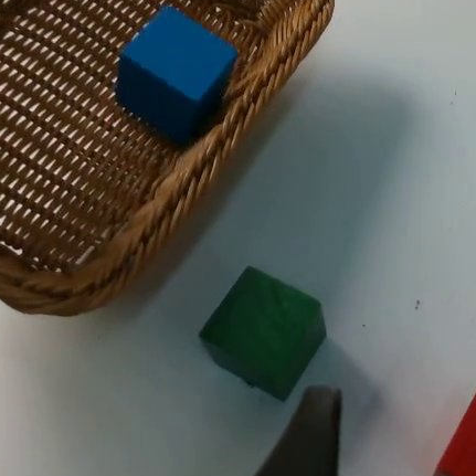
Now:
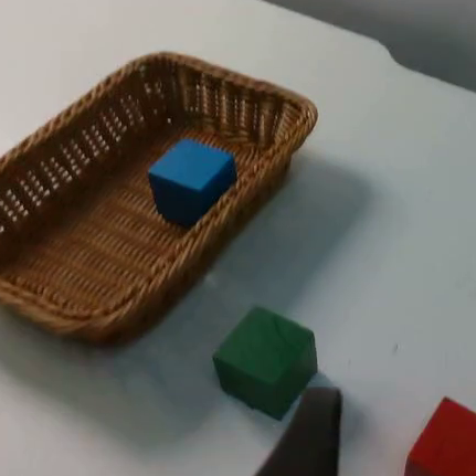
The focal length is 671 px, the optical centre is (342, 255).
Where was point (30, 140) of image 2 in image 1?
out of view
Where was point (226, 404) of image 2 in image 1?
[220, 380]
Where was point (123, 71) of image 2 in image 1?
out of view
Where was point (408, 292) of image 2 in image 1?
[431, 233]
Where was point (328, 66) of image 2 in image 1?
out of view
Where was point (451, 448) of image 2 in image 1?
out of view
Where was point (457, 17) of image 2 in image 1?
out of view
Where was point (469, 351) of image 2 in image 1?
out of view
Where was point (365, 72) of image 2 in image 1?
out of view
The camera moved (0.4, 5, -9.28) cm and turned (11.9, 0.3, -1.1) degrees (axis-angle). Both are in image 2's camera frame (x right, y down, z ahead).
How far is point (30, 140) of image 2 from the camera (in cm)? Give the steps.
In image 1: out of view, so can't triangulate
Depth ~ 55.9 cm
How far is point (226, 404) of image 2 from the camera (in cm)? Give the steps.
In image 1: (220, 380)
Lens distortion: small
Corrected for the turn = (220, 380) rotated by (-11.9, -0.3, 1.1) degrees = (205, 530)
Disparity in y = 530 - 404 = 126 px
Pixels from centre = 530 - 255 = 275 px
Depth = (focal length * move down - pixels from centre * move ahead) / disparity = (671 * 5 - 275 * (-9.28)) / 126 = (3355 - (-2552)) / 126 = 5907 / 126 = 46.9 cm
